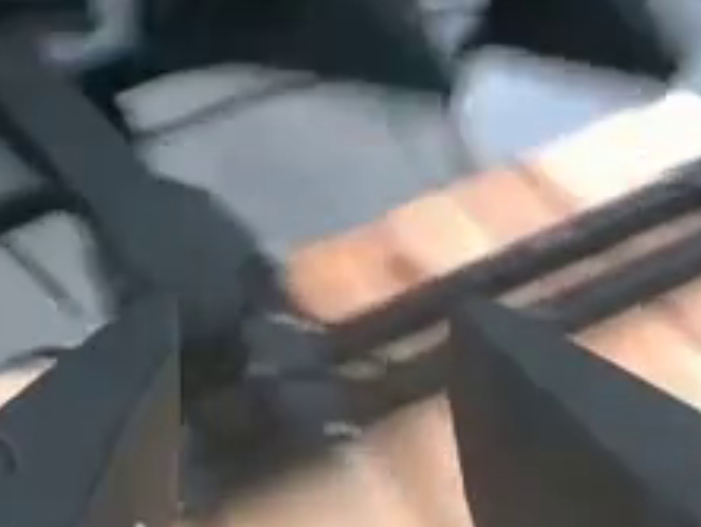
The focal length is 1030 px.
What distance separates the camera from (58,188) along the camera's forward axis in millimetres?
532

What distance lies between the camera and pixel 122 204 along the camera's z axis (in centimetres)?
52.5

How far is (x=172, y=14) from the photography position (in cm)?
21.3

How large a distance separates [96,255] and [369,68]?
39.2 cm

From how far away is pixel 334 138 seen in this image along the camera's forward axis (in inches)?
98.70

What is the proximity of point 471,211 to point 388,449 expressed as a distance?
20.8 centimetres

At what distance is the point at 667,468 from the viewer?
7.3 centimetres

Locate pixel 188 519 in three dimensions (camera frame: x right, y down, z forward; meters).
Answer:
(-0.095, 0.145, 0.600)

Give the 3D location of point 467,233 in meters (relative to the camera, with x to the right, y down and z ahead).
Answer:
(0.078, -0.022, 0.723)

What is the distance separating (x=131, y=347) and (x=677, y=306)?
1.930ft

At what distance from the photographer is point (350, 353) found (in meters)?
0.649

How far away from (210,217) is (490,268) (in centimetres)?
20.9

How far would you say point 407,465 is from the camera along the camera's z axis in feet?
1.947

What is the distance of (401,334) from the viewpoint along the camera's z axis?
654 millimetres

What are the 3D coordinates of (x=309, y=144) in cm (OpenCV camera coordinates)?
(-10.7, -29.4, 251.2)

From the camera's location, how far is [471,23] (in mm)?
256

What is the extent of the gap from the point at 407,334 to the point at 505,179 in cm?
17.0
